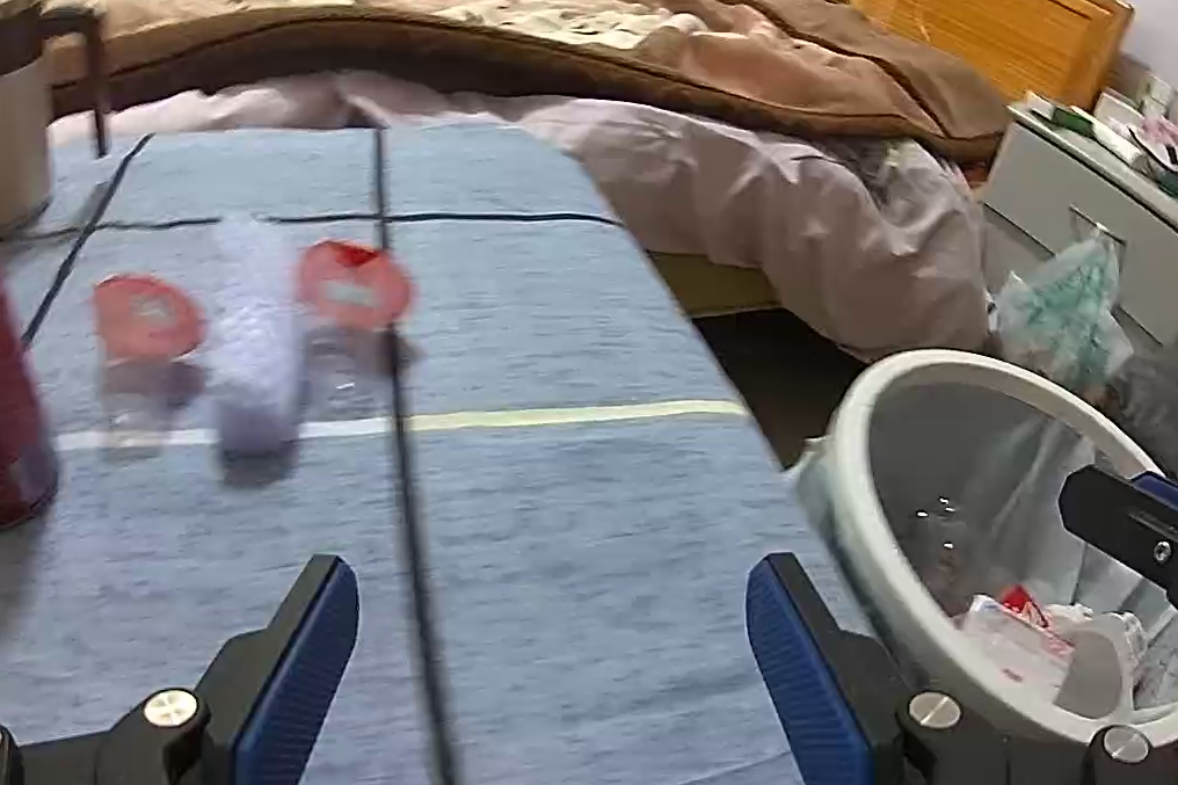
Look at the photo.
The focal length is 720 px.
**Of the two upright gridlines in a rule-of-thirds overlay, which one, right or left, is more distant from the red plastic lid near <356, 285>?
1. right
2. left**
1

**Suppose someone pokes the red plastic lid near <356, 285> so it slides right in the picture; does it go toward the centre or away from the centre of the frame?
1. away from the centre
2. toward the centre**
2

